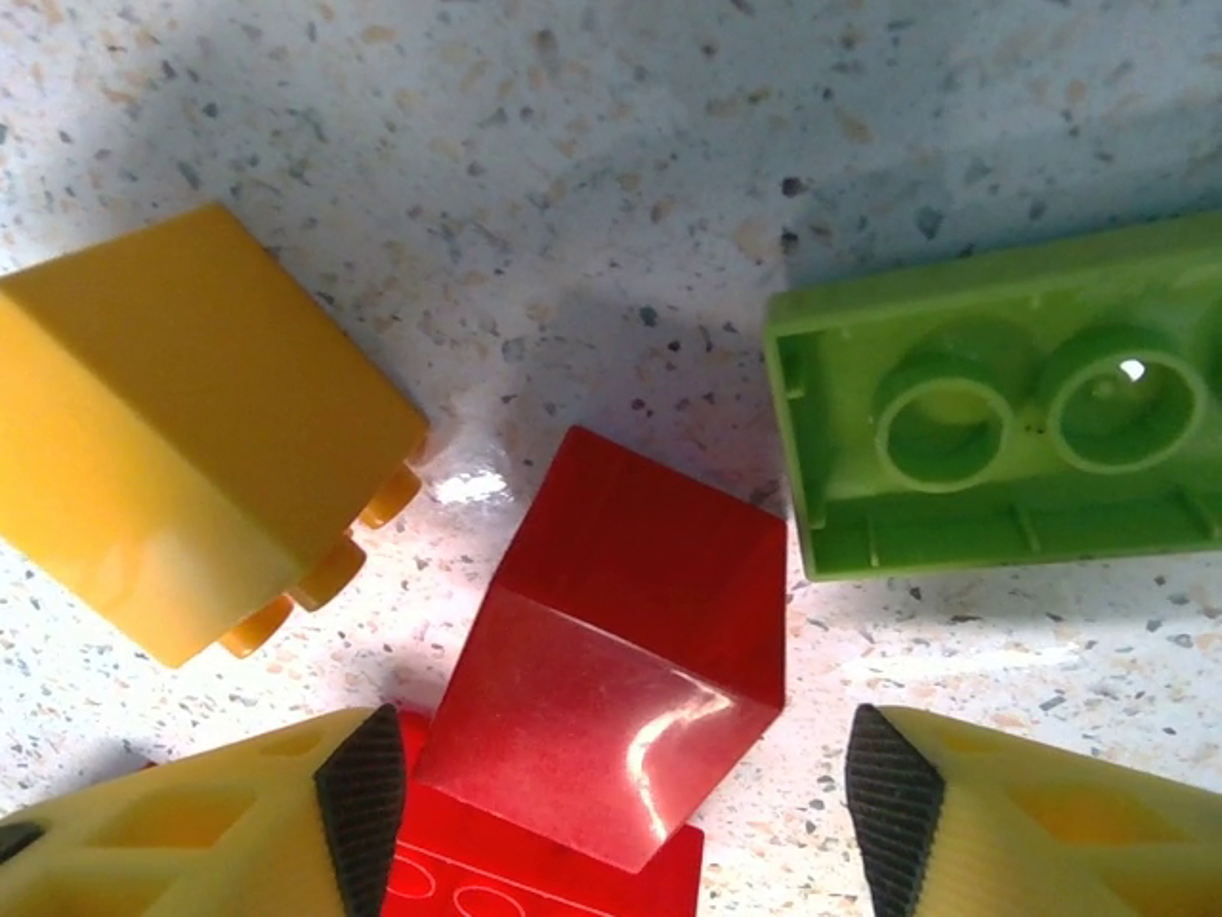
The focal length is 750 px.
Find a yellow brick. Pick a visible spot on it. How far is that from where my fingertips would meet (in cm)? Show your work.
Where the fingertips would meet: pixel (624, 743), depth ≈ 9.3 cm
Yellow brick: pixel (191, 430), depth ≈ 7.4 cm
Ahead = object depth - fingertip depth = 7.4 - 9.3 = -1.9 cm
Right of the fingertips ≈ -4.3 cm
Down from the fingertips ≈ -3.8 cm
Distance = √(ahead² + right² + down²) = √((-1.9)² + (-4.3)² + (-3.8)²) = 6.0 cm
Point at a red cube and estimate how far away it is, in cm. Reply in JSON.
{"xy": [611, 669], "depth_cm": 7.9}
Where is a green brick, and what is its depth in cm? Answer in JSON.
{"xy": [1001, 447], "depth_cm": 7.4}
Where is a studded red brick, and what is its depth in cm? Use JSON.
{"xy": [526, 875], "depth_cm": 11.7}
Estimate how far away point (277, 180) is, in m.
0.088
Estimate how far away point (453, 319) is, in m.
0.093
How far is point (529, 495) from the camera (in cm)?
10.5
